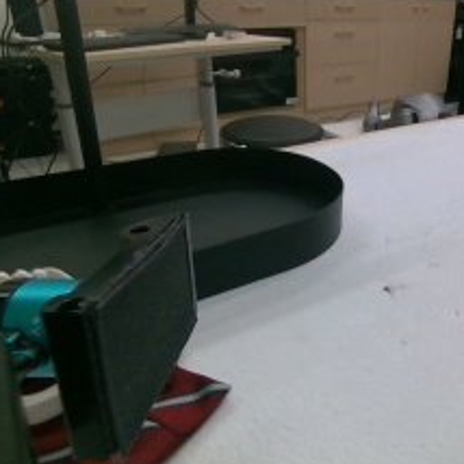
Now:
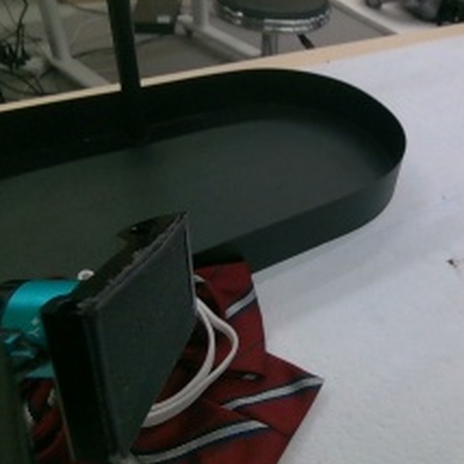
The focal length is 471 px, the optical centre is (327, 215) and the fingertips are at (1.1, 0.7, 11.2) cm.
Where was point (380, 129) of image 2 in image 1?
[322, 185]
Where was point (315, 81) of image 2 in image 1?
[268, 155]
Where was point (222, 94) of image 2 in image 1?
[184, 172]
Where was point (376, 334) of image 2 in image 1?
[297, 350]
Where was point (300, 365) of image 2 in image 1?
[210, 376]
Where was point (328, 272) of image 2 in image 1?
[260, 302]
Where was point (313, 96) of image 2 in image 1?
[268, 171]
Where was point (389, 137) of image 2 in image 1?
[327, 186]
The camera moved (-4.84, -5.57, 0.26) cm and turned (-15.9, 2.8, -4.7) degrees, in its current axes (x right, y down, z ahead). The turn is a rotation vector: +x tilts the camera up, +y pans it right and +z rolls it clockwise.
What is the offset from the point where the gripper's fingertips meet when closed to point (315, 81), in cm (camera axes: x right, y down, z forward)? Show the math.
Same point in image 1: (268, 155)
Lens distortion: small
With the camera's turn undone = (268, 155) rotated by (15.9, -2.8, 4.7) degrees = (250, 6)
Shift in y = 6 - 81 = -75 px
Pixels from centre = 6 - 215 = -209 px
Depth = (focal length · move down - pixels from centre · move ahead) / shift = (471 · (-5.57) - (-209) · 0.26) / (-75) = (-2623.47 - (-54.34)) / (-75) = -2569.13 / (-75) = 34.3 cm
Right of the camera = (x - centre x) · depth / focal length = (315 - 327) · 34.3 / 471 = -0.9 cm
Down from the camera = (y - centre y) · depth / focal length = (81 - 215) · 34.3 / 471 = -9.8 cm
Offset = (right, down, depth) - fingertips = (-0.9, -9.8, 34.3) - (1.1, 0.7, 11.2) = (-2.0, -10.5, 23.1) cm
Between the fingers? no
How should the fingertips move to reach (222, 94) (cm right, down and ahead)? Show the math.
Same point in image 1: (184, 172)
Lens distortion: small
With the camera's turn undone = (184, 172) rotated by (15.9, -2.8, 4.7) degrees = (157, 17)
Shift in y = 17 - 94 = -77 px
Pixels from centre = 17 - 215 = -198 px
Depth = (focal length · move down - pixels from centre · move ahead) / shift = (471 · (-5.57) - (-198) · 0.26) / (-77) = (-2623.47 - (-51.48)) / (-77) = -2571.99 / (-77) = 33.4 cm
Right of the camera = (x - centre x) · depth / focal length = (222 - 327) · 33.4 / 471 = -7.4 cm
Down from the camera = (y - centre y) · depth / focal length = (94 - 215) · 33.4 / 471 = -8.6 cm
Offset = (right, down, depth) - fingertips = (-7.4, -8.6, 33.4) - (1.1, 0.7, 11.2) = (-8.5, -9.3, 22.2) cm
Between the fingers? no
